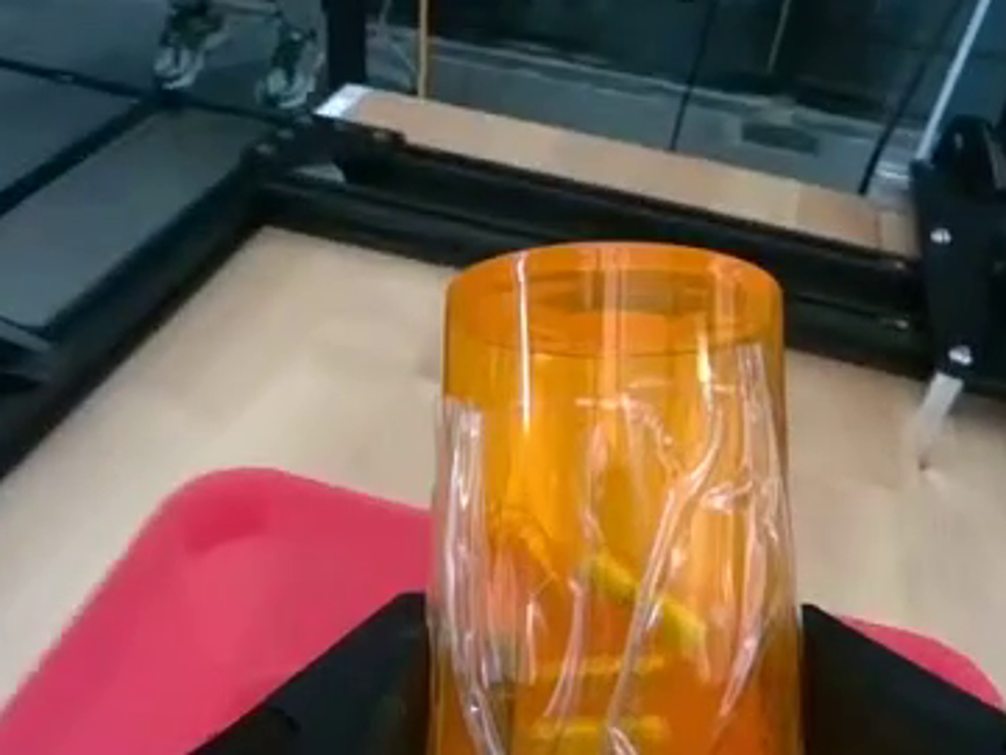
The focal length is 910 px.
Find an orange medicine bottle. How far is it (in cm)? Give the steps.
Pixel: (611, 564)
Opposite edges: (433, 610), (795, 610)
Size in pixels = 795 − 433 = 362 px
Physical size ≈ 3.7 cm
Distance from the camera = focal length × physical size ÷ size in pixels = 910 × 3.7 ÷ 362 = 9.3 cm
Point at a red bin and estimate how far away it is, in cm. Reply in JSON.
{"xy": [221, 583], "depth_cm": 21.1}
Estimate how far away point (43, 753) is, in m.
0.168
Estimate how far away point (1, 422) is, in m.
0.282
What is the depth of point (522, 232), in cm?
40.5
